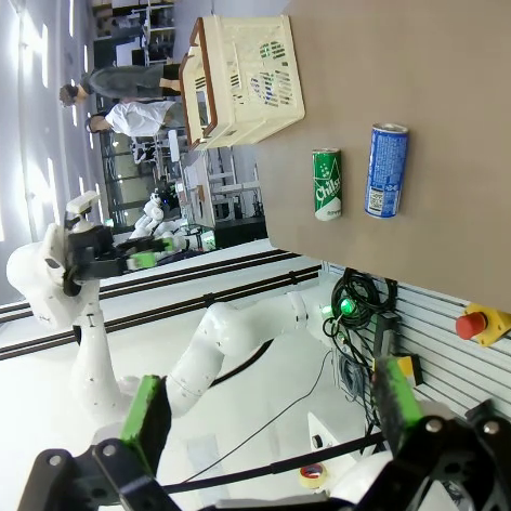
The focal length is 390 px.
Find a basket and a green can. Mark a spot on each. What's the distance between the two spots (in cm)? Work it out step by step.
Basket: at (238, 70), depth ≈ 73.0 cm
Green can: at (325, 157), depth ≈ 69.2 cm
Difference in the image plane ≈ 26.3 cm
Depth difference = 73.0 - 69.2 = 3.8 cm
Distance = sqrt(difference in the image plane^2 + depth difference^2) = sqrt(26.3^2 + 3.8^2) = 26.6 cm
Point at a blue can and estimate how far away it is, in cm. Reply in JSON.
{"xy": [390, 138], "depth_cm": 50.0}
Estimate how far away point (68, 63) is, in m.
5.445
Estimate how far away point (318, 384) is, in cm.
213.8
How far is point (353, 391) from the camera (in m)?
1.121
